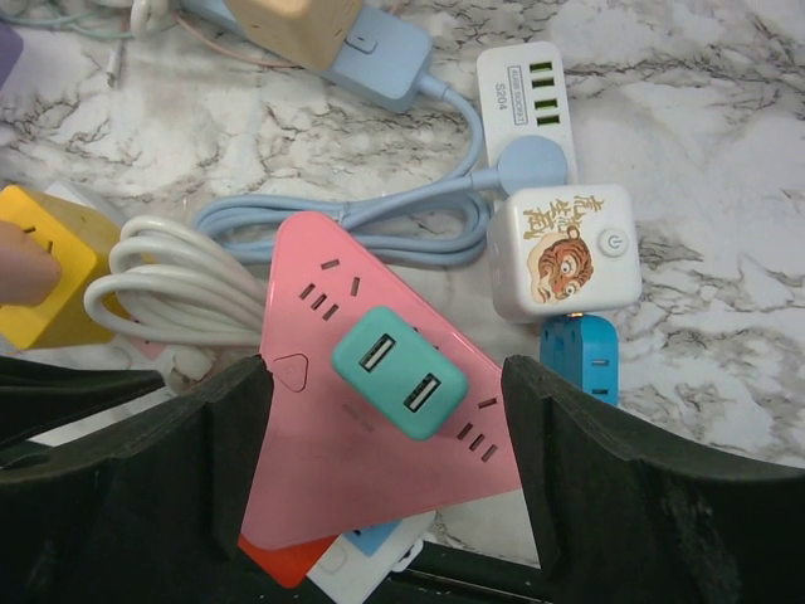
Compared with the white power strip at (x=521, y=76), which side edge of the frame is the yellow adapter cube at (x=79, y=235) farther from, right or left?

Right

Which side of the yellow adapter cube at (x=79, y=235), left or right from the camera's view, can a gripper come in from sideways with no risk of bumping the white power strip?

Left

